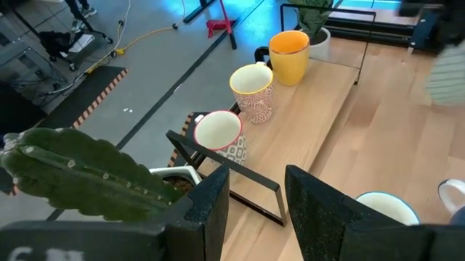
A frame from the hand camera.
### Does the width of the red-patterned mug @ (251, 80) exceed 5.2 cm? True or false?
True.

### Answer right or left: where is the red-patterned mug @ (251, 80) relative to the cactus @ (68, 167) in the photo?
Right.

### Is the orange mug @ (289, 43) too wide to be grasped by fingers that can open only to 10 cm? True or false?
False.

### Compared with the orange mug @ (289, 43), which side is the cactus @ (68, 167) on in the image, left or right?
Left.

